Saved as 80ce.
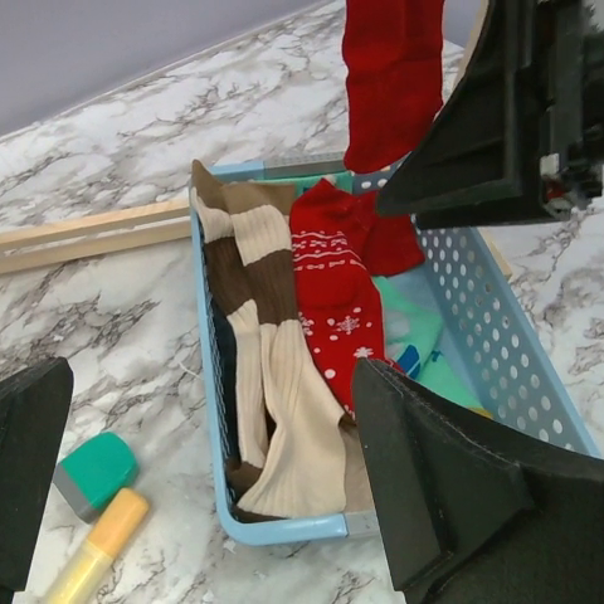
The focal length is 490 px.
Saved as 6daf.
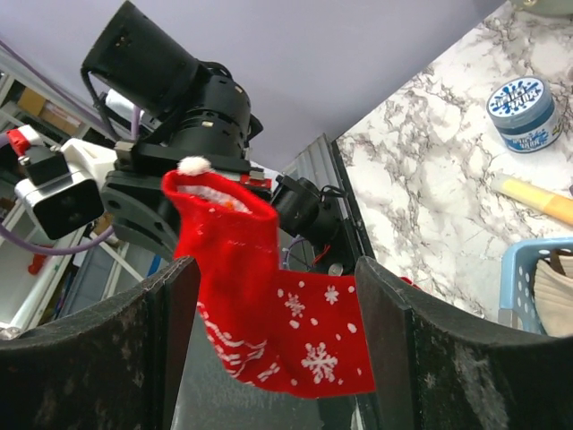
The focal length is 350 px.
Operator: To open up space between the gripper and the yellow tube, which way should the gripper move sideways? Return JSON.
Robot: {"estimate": "left"}
